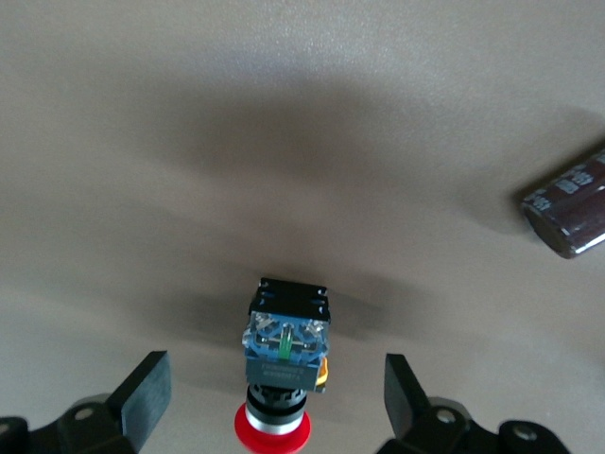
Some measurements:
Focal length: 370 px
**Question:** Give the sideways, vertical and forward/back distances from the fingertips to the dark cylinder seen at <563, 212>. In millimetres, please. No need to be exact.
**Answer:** Right 109 mm; up 68 mm; back 19 mm.

